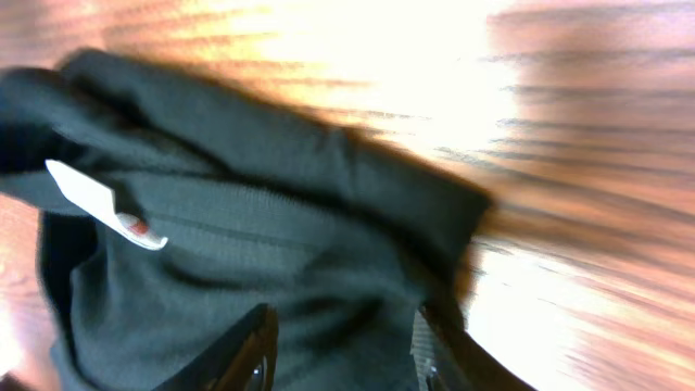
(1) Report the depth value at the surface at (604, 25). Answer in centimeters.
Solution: 7.9
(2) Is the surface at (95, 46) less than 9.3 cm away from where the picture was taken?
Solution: No
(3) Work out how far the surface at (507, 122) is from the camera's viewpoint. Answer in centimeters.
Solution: 9.4
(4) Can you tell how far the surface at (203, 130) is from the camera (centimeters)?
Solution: 13.5
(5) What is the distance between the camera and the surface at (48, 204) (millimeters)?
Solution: 162
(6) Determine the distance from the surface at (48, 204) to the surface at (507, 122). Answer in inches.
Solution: 7.7
